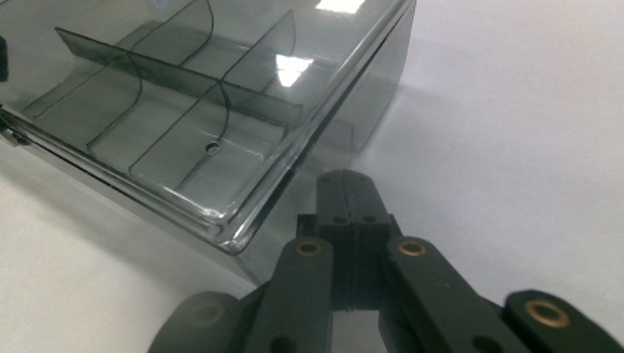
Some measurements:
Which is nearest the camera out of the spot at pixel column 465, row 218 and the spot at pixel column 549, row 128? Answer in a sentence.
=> Looking at the spot at pixel column 465, row 218 and the spot at pixel column 549, row 128, what sits nearer the lens is the spot at pixel column 465, row 218.
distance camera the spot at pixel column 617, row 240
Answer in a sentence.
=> The spot at pixel column 617, row 240 is at a depth of 10.8cm.
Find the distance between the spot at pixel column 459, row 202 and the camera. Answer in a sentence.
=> In this image, the depth of the spot at pixel column 459, row 202 is roughly 12.1cm.
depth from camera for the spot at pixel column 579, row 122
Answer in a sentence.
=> The z-distance from the camera to the spot at pixel column 579, row 122 is 13.8cm.
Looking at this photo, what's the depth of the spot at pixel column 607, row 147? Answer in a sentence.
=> The spot at pixel column 607, row 147 appears at a camera distance of 13.0cm.
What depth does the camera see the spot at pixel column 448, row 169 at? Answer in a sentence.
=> Measured from the camera, the spot at pixel column 448, row 169 is 13.0cm away.
